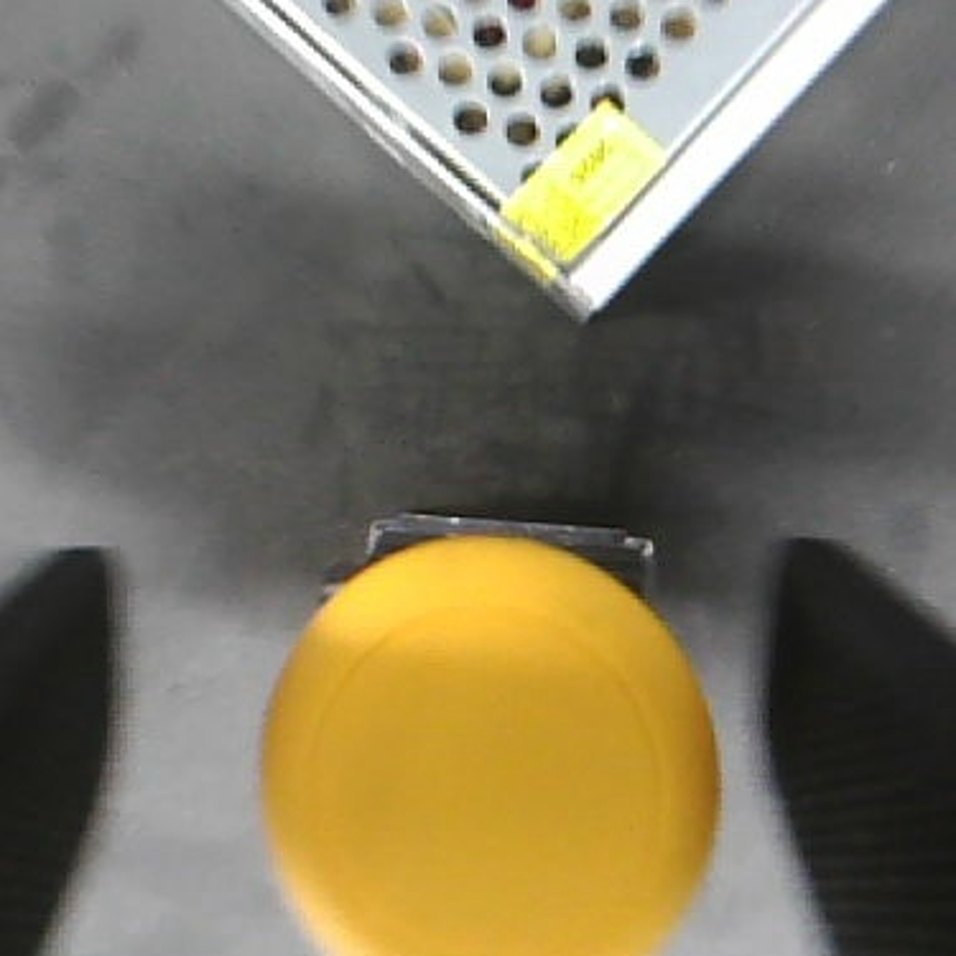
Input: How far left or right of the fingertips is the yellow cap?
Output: 4 mm right
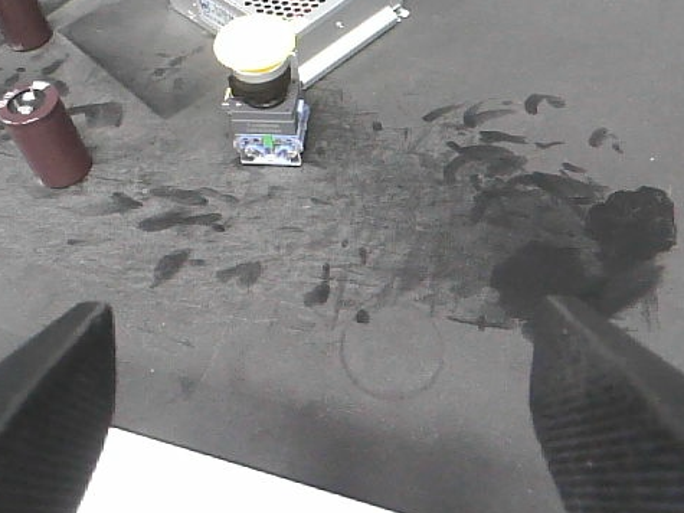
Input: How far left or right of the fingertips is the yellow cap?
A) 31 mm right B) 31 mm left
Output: B
